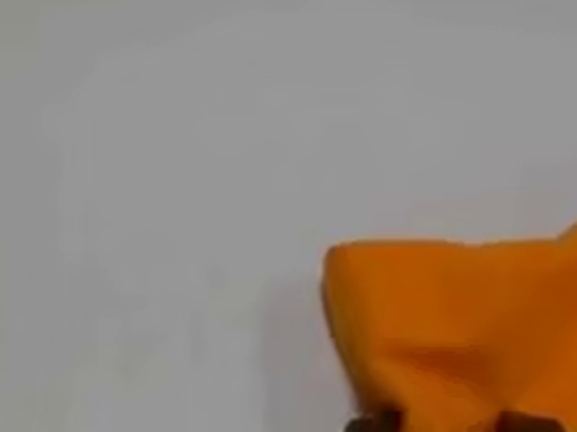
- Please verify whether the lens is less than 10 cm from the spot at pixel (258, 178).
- Nope
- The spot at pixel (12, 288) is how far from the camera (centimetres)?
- 25.3 cm
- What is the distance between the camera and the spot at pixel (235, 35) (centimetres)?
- 37.0 cm
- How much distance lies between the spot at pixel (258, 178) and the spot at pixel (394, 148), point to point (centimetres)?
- 6.5 cm
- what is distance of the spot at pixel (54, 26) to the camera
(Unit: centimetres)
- 35.2 cm
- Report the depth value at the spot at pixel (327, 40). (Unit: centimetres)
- 37.9 cm
